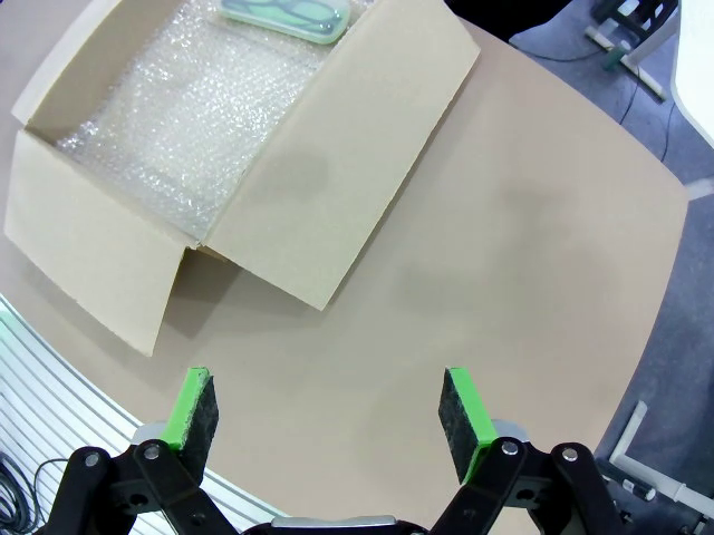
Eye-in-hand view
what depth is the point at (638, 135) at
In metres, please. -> 1.363
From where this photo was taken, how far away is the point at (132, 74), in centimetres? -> 38.5
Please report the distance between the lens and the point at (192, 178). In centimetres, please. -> 38.2
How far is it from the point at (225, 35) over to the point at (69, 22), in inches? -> 11.7
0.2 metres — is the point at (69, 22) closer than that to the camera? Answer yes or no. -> No
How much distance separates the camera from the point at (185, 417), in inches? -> 4.1
